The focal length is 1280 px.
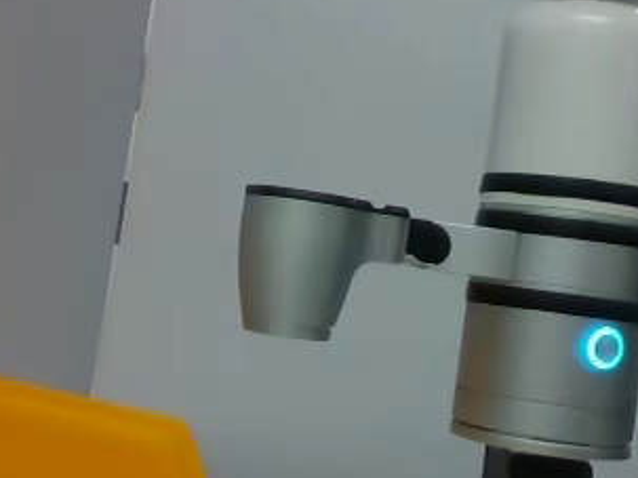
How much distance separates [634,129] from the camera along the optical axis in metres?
0.43

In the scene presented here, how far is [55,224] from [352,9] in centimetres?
25.1

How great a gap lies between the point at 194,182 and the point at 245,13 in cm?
12.2

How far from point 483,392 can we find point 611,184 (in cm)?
8.3

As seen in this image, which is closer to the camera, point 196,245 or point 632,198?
point 632,198

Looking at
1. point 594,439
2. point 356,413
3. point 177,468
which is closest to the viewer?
point 594,439

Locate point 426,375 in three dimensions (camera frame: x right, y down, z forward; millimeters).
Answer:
(76, 97, 900)

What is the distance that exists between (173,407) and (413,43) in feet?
1.00

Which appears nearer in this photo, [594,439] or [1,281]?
[594,439]

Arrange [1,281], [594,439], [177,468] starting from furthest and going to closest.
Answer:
[1,281], [177,468], [594,439]

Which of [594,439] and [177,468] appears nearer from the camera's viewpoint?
[594,439]

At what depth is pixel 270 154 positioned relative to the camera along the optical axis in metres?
0.90

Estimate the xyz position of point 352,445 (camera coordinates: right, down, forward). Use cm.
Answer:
(2.4, 14.7, 90.4)

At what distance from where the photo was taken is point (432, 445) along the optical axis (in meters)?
0.90

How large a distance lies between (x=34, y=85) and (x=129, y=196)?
6.03 inches

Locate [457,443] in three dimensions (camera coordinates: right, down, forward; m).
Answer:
(0.098, 0.145, 0.901)

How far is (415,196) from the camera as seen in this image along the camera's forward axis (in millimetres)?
894

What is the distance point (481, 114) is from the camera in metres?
0.89

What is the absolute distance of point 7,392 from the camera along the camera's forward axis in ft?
1.75

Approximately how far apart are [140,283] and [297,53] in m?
0.20

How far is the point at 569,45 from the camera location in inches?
17.10

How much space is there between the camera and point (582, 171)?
0.43 m

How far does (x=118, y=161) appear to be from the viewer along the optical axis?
2.926ft
